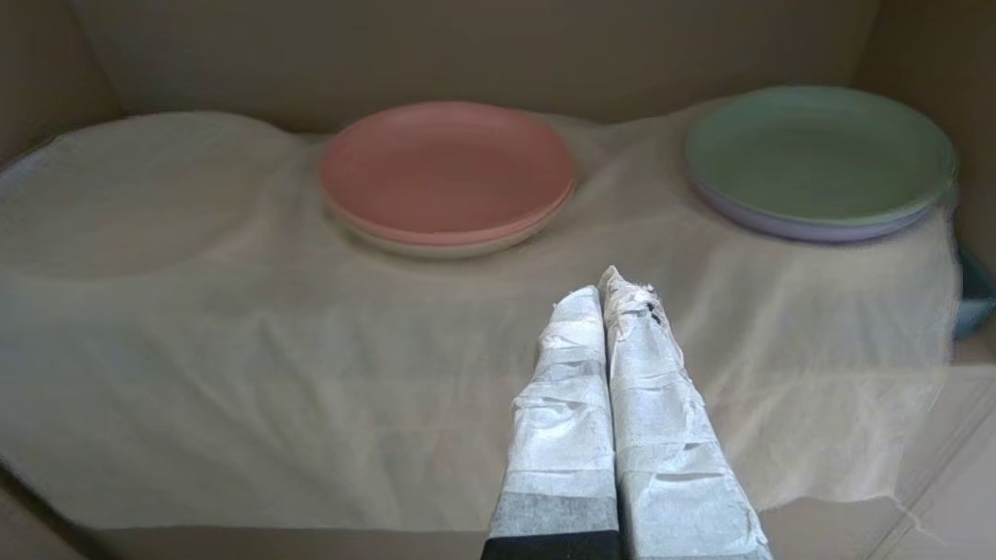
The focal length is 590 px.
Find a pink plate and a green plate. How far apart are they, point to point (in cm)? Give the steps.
Pink plate: at (447, 171), depth ≈ 48.6 cm
Green plate: at (819, 154), depth ≈ 48.1 cm
Gap across the image ≈ 30.5 cm
Depth gap = 48.6 - 48.1 = 0.5 cm
Total distance = sqrt(gap across the image^2 + depth gap^2) = sqrt(30.5^2 + 0.5^2) = 30.5 cm
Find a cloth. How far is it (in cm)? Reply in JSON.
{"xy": [260, 377], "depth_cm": 41.3}
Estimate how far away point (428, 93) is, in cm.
60.9
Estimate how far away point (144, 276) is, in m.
0.403
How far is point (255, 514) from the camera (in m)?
0.511
